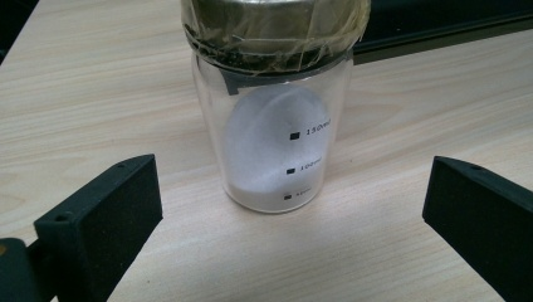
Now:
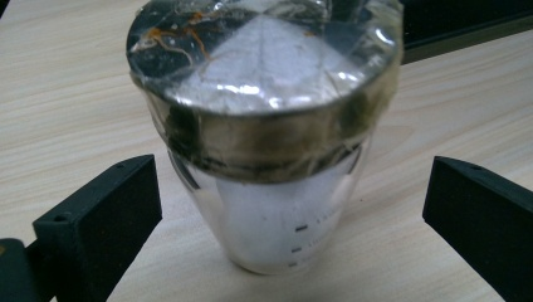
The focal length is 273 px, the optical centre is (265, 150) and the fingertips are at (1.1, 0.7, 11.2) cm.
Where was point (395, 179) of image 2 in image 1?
[382, 145]
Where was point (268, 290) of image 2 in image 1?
[267, 231]
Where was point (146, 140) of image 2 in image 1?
[163, 108]
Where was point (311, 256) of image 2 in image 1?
[304, 191]
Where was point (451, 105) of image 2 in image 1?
[436, 90]
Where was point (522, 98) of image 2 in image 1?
[499, 87]
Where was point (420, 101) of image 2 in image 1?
[408, 86]
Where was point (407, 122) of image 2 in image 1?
[396, 102]
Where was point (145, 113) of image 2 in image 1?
[163, 87]
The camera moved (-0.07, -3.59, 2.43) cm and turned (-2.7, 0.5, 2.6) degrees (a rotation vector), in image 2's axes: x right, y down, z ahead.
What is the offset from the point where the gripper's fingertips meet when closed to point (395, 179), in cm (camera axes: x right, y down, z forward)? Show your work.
Match in image 1: (382, 145)
Lens distortion: small
Without the rotation = (382, 145) rotated by (2.7, -0.5, -2.6) degrees = (379, 127)
Shift in y = 127 − 179 = -52 px
Pixels from centre = 127 − 150 = -23 px
Depth = (focal length × move down − pixels from centre × move ahead) / shift = (273 × (-3.59) − (-23) × 2.43) / (-52) = (-980.07 − (-55.89)) / (-52) = -924.18 / (-52) = 17.8 cm
Right of the camera = (x − centre x) × depth / focal length = (395 − 265) × 17.8 / 273 = 8.5 cm
Down from the camera = (y − centre y) × depth / focal length = (179 − 150) × 17.8 / 273 = 1.9 cm
From the fingertips = (right, down, depth) − fingertips = (8.5, 1.9, 17.8) − (1.1, 0.7, 11.2) = (7.4, 1.2, 6.6) cm
If I closed now, would that point be between the fingertips? no
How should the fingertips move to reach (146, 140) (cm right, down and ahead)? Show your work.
Match in image 1: (163, 108)
Lens distortion: small
Without the rotation = (163, 108) rotated by (2.7, -0.5, -2.6) degrees = (157, 99)
Shift in y = 99 − 140 = -41 px
Pixels from centre = 99 − 150 = -51 px
Depth = (focal length × move down − pixels from centre × move ahead) / shift = (273 × (-3.59) − (-51) × 2.43) / (-41) = (-980.07 − (-123.93)) / (-41) = -856.14 / (-41) = 20.9 cm
Right of the camera = (x − centre x) × depth / focal length = (146 − 265) × 20.9 / 273 = -9.1 cm
Down from the camera = (y − centre y) × depth / focal length = (140 − 150) × 20.9 / 273 = -0.8 cm
From the fingertips = (right, down, depth) − fingertips = (-9.1, -0.8, 20.9) − (1.1, 0.7, 11.2) = (-10.2, -1.5, 9.7) cm
If I closed now, would that point be between the fingertips? no
